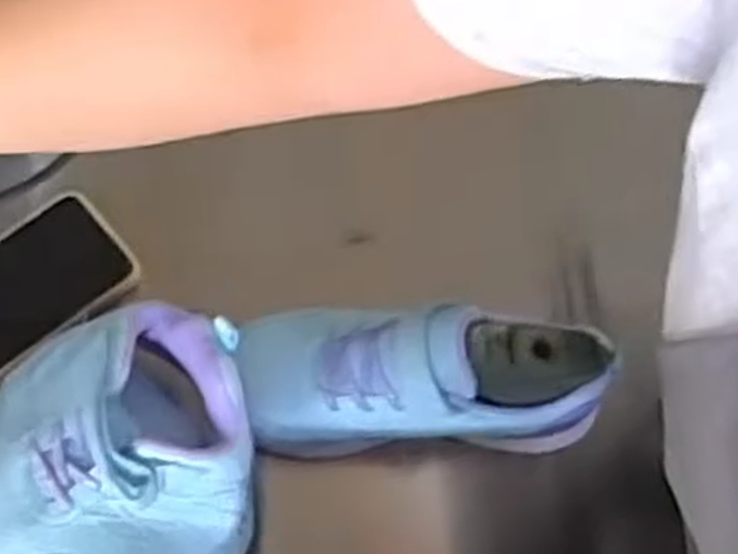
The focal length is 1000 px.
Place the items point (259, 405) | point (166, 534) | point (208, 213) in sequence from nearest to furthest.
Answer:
point (166, 534)
point (259, 405)
point (208, 213)

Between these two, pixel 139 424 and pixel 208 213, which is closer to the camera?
pixel 139 424

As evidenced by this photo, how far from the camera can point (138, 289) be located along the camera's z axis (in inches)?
25.03

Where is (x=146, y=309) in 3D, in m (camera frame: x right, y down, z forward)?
(-0.120, 0.018, 0.533)

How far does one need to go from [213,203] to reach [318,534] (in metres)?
0.352

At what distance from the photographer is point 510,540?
659mm

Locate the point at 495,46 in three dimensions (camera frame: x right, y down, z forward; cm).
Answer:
(3.9, -7.1, 33.1)

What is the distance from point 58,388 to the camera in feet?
1.717

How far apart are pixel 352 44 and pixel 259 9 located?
0.035m

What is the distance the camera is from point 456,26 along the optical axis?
0.329 metres

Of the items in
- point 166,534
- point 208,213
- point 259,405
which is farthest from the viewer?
point 208,213

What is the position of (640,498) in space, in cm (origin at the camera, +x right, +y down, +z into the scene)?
(17.6, 14.5, 64.8)

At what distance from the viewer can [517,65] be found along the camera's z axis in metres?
0.342

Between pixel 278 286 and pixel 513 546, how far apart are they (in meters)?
0.234

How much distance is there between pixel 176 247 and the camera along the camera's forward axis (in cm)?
64.0

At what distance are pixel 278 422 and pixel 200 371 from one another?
0.080m

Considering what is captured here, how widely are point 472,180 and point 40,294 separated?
0.979 ft

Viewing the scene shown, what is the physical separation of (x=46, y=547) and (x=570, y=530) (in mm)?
343

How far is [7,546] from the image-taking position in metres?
0.491

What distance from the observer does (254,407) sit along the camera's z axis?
56.7cm

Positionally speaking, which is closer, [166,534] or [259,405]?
[166,534]

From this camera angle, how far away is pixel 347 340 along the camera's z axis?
0.559m
